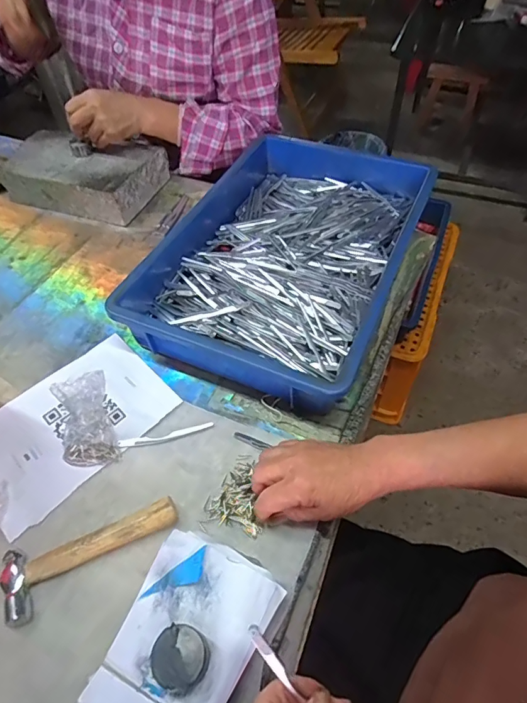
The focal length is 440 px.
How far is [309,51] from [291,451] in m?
1.57

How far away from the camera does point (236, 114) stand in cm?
72.7

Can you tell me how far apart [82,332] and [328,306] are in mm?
313

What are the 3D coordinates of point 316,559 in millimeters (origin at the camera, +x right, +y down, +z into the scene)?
(47, 186, 396)

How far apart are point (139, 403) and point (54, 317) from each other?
0.19 meters

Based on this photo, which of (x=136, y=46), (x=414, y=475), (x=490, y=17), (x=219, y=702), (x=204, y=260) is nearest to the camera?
(x=219, y=702)

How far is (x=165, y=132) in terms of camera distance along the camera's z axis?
0.71 m

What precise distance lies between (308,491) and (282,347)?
0.18m

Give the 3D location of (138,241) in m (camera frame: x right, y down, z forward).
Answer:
(-0.191, -0.167, 0.673)

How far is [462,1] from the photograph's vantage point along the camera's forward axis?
1.20 m

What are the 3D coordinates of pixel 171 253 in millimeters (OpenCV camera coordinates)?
(-124, -132, 593)

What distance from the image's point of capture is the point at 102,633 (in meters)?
0.37

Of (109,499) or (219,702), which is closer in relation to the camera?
(219,702)

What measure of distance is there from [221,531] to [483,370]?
93.6cm

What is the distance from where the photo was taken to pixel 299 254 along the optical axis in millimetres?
600

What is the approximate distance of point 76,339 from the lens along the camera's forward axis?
21.91 inches

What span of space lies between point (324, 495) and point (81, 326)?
0.38 metres

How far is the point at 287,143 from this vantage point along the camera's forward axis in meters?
0.69

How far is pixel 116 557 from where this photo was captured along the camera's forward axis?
1.308ft

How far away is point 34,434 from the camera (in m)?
0.48

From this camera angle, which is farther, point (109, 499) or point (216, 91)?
point (216, 91)

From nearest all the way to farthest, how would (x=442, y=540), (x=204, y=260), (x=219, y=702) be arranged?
(x=219, y=702)
(x=204, y=260)
(x=442, y=540)

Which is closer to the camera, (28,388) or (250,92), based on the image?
(28,388)
